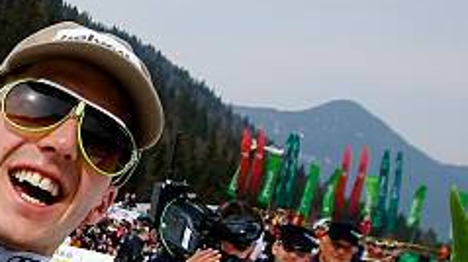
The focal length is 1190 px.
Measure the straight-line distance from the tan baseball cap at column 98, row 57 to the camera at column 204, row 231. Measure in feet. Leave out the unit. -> 7.7
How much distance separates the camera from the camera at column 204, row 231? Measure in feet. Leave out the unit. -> 12.2
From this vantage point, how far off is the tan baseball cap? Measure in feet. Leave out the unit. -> 4.6
